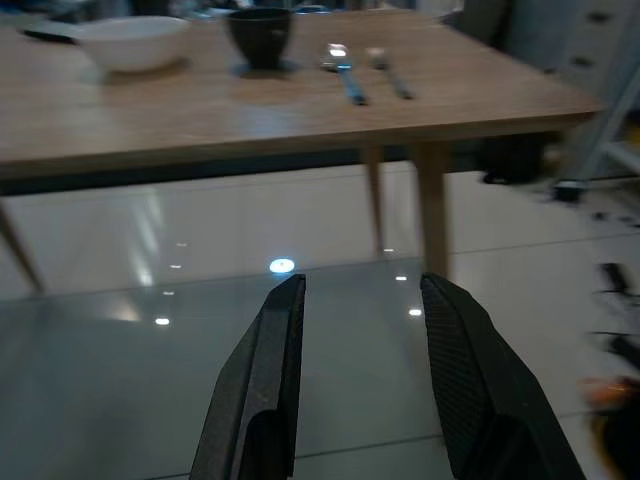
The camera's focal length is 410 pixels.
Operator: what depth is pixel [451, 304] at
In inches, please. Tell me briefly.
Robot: The z-distance from the camera to pixel [451, 304] is 3.4 inches.
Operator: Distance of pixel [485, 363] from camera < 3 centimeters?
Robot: No.
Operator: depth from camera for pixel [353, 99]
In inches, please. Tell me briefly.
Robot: Looking through the camera, pixel [353, 99] is about 16.8 inches away.
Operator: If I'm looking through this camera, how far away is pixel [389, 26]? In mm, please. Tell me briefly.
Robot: Along the camera's viewing axis, pixel [389, 26] is 798 millimeters out.
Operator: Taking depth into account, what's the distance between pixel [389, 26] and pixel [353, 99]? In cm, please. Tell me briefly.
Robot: A straight line from pixel [389, 26] to pixel [353, 99] would be 47.2 centimeters long.
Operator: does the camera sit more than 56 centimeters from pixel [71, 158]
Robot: No.
